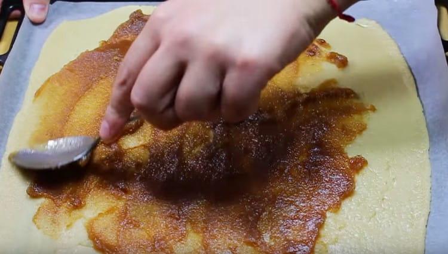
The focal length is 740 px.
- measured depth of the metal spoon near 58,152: 489 millimetres
